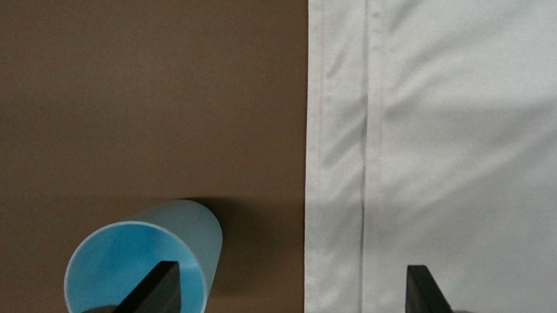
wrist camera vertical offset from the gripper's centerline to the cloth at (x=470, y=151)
up by 1.6 inches

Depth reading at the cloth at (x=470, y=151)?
11.0 inches

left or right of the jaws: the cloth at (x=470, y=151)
right

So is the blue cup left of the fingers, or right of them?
left

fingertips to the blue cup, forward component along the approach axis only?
2.1 inches

